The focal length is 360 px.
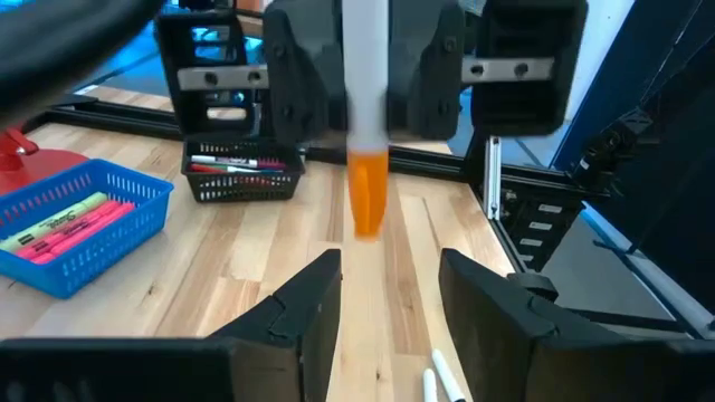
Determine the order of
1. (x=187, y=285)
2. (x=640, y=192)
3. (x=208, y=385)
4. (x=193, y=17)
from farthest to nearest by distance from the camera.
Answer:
(x=640, y=192)
(x=187, y=285)
(x=193, y=17)
(x=208, y=385)

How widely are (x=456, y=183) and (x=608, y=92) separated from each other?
8.454 ft

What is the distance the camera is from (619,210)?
2.334m

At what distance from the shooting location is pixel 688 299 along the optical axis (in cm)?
186.5

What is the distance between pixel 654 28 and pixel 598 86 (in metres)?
0.468

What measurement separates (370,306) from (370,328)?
28mm

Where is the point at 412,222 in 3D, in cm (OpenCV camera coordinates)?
(7.7, 2.7, 52.9)

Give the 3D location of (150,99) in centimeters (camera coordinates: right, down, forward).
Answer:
(-41.3, -20.6, 70.8)

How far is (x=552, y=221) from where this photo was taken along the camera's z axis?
0.710 meters

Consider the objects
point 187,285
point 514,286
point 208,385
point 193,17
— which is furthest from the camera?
point 187,285

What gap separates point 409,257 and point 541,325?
405 millimetres

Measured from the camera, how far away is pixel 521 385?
64 mm

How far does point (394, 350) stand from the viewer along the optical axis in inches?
13.60

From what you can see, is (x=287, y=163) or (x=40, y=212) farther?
(x=287, y=163)

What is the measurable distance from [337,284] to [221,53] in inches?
5.31

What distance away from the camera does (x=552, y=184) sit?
683 millimetres

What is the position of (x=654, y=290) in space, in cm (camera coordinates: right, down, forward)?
(160.1, 47.0, 194.7)

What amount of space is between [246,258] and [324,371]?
352mm

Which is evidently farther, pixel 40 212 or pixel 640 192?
pixel 640 192

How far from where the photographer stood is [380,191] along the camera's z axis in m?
0.110

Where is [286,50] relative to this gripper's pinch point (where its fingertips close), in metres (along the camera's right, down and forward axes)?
(-0.040, -0.082, 0.038)

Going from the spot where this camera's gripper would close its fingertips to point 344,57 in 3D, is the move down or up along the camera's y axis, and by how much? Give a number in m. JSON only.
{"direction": "up", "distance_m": 0.057}

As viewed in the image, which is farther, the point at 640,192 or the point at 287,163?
the point at 640,192

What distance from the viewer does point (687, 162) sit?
1932 millimetres

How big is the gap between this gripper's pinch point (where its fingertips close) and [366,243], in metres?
0.362

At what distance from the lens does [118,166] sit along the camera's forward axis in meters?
0.415

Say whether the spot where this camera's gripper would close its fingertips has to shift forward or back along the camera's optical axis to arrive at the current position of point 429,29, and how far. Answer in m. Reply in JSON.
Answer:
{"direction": "forward", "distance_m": 0.021}
